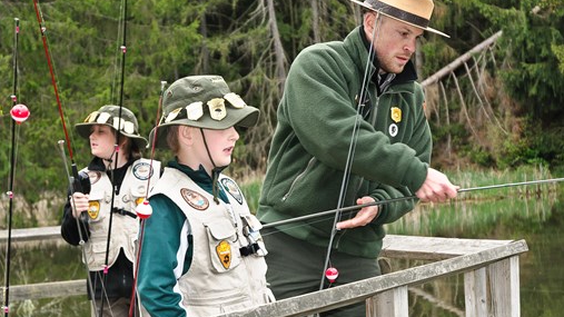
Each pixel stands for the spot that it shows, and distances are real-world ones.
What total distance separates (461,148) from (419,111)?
3065 centimetres

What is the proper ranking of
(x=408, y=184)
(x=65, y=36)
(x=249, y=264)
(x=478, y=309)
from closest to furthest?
(x=249, y=264) < (x=408, y=184) < (x=478, y=309) < (x=65, y=36)

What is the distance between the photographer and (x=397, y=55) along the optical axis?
5.88 m

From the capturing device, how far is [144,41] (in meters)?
32.3

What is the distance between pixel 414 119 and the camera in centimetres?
627

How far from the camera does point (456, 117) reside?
38246mm

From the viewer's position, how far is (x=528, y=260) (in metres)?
19.1

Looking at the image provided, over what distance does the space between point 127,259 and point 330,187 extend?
1.88 m

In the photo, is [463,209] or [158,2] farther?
[158,2]

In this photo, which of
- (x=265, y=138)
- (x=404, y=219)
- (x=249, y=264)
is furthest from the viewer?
(x=265, y=138)

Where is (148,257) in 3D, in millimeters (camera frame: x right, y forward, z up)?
(-291, 4416, -216)

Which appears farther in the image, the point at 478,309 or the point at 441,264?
the point at 478,309

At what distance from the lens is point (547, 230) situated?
865 inches

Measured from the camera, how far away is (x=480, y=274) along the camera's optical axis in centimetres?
697

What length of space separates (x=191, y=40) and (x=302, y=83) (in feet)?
91.8

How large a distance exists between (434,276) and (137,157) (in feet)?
8.54

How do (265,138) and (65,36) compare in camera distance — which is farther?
(265,138)

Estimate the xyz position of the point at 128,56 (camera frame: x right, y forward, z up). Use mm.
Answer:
(-2453, 32382, 1636)

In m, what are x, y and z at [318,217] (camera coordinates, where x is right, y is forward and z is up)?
(0.11, 5.83, -0.17)

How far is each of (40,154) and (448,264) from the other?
2344 centimetres

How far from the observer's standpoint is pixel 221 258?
455 cm

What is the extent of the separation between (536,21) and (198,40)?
6.30m

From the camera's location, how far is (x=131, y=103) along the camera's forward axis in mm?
32301
